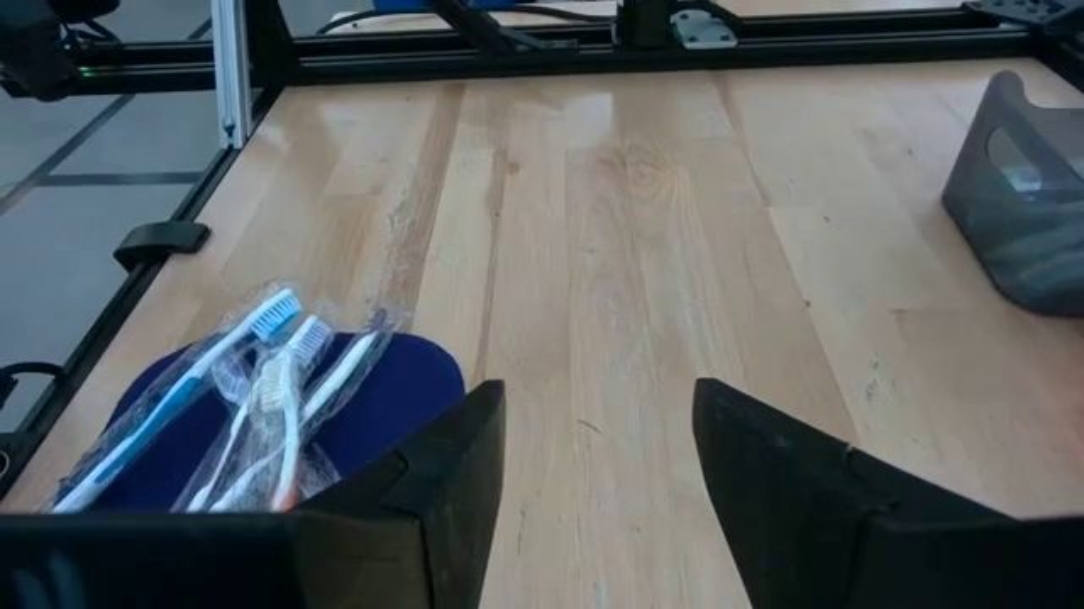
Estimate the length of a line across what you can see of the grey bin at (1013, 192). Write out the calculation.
True size ≈ 13.9 cm
Edge pixels: (1012, 73), (1012, 300)
Size in pixels = 300 − 73 = 227 px
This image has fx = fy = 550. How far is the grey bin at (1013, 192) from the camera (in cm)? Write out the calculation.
Distance = focal length × true size ÷ size in pixels = 550 × 13.9 ÷ 227 = 33.7 cm
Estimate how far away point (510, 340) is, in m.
0.315
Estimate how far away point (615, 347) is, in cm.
30.9
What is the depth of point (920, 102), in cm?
46.7
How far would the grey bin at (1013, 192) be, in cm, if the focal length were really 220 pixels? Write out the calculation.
Distance = focal length × true size ÷ size in pixels = 220 × 13.9 ÷ 227 = 13.5 cm
